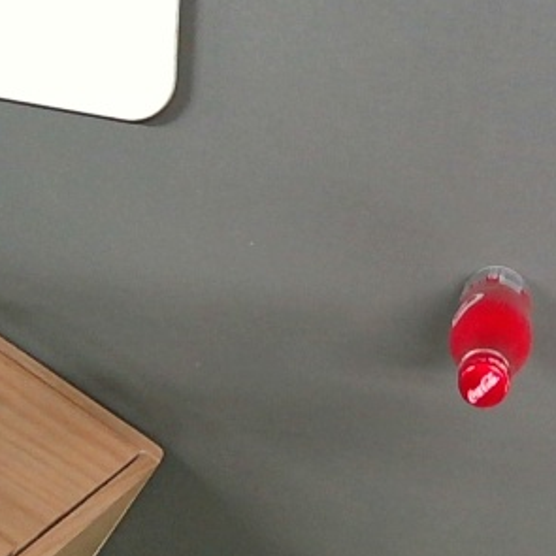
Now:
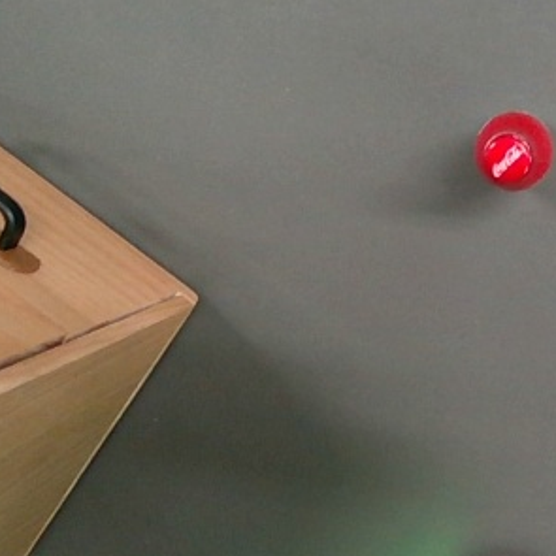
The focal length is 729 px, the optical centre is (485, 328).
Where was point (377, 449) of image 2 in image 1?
out of view
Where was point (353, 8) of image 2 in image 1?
[319, 163]
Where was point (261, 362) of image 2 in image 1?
[231, 514]
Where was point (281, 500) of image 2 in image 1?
out of view
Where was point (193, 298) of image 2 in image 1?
[157, 455]
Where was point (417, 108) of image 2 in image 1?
[389, 262]
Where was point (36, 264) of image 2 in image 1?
out of view
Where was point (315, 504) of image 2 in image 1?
out of view
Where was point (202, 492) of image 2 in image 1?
out of view
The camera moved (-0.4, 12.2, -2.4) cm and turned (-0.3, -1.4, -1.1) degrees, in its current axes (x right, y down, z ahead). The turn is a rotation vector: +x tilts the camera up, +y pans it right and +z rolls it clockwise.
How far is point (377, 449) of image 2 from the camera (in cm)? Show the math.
Match in image 1: out of view, so can't triangulate
Depth by eye ≈ 66.5 cm
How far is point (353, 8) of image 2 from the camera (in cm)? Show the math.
Match in image 1: (319, 163)
Lens distortion: small
With the camera's turn undone = (319, 163) rotated by (0.3, 1.4, 1.1) degrees = (341, 157)
Disparity in y = 157 - 8 = 149 px
Pixels from centre = 157 - 328 = -171 px
Depth = (focal length × move down - pixels from centre × move ahead) / disparity = (729 × 12.2 - (-171) × (-2.4)) / 149 = (8893.8 - 410.4) / 149 = 8483.4 / 149 = 56.9 cm
